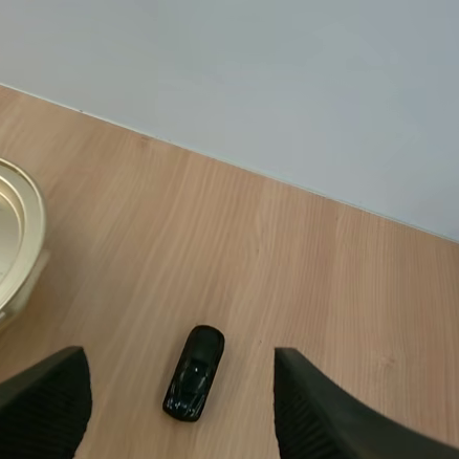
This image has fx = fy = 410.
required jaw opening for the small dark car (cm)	3
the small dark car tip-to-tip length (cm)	7
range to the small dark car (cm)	27
